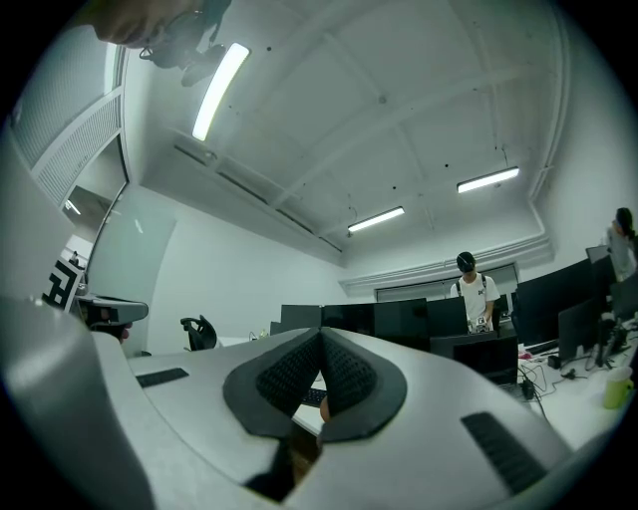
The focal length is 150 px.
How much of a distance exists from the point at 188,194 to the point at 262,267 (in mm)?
1894

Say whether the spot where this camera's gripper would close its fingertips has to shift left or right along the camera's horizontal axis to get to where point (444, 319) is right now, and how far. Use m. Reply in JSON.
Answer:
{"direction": "right", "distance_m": 0.771}

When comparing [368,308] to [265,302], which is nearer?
[368,308]

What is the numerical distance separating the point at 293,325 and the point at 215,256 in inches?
69.90

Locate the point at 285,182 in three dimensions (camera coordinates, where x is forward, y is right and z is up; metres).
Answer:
(2.854, -0.703, 1.459)

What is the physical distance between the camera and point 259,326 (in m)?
2.303

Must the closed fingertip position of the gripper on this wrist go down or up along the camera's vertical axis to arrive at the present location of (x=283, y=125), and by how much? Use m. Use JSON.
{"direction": "up", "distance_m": 1.982}

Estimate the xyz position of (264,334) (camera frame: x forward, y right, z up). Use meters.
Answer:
(1.328, -0.545, -0.788)

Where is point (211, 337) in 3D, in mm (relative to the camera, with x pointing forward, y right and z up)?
(680, -614, -471)

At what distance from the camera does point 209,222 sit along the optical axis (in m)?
2.166

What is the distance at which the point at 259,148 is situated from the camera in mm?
2157

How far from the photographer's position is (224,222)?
2378 mm

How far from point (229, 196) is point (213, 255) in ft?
4.325

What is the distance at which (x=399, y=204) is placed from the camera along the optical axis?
2911 mm

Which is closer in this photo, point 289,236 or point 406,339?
point 406,339

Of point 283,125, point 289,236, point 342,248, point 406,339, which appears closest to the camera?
point 406,339

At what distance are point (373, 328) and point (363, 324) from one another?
0.206ft

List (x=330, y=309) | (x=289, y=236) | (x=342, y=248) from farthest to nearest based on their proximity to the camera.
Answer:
(x=342, y=248)
(x=289, y=236)
(x=330, y=309)

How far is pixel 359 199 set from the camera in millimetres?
3146

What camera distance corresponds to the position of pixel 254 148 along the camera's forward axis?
2155mm

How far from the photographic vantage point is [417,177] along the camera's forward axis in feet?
7.836

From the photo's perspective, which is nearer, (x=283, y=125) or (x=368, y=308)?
(x=368, y=308)

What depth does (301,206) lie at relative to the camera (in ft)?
11.614

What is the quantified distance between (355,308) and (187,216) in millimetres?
2704

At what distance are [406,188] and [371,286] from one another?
265.0 cm

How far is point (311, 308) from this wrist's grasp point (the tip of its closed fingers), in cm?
105.9

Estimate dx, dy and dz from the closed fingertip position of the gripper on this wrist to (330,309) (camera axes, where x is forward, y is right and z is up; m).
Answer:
(0.835, 0.074, -0.305)
